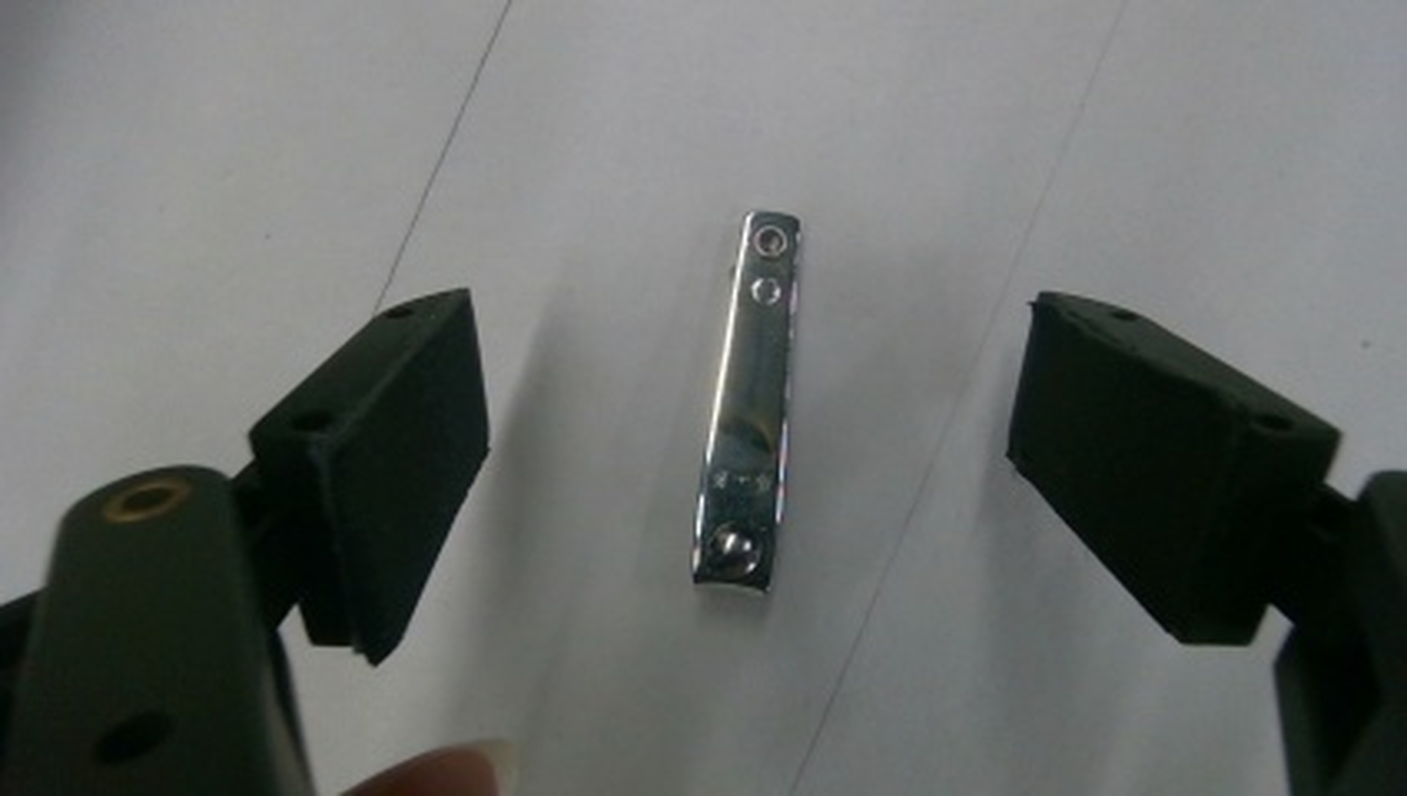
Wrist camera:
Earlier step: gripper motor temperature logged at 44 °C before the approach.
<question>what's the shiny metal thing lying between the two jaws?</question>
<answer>It's a nail clipper.</answer>
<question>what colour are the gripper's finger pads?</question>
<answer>black</answer>
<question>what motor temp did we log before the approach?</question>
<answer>44 °C</answer>
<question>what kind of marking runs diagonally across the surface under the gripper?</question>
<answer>thin straight lines</answer>
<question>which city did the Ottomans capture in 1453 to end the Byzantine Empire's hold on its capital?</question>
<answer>The Ottomans captured Constantinople in 1453.</answer>
